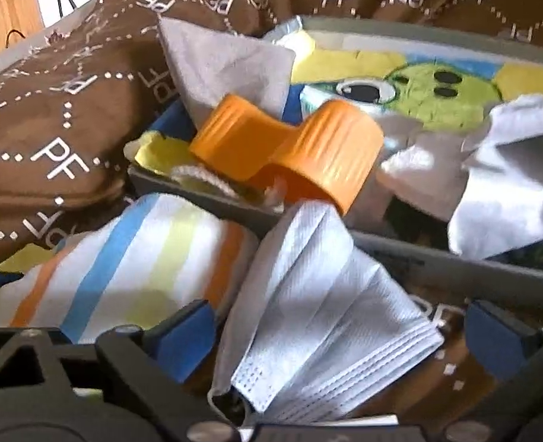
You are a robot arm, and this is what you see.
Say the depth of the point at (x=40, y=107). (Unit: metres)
0.287 metres

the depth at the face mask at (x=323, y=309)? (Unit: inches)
6.8 inches

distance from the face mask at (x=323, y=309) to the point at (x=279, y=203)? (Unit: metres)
0.063 metres

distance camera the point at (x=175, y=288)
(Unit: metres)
0.187 metres

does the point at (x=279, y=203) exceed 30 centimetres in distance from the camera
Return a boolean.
false

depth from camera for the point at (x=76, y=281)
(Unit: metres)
0.173 metres

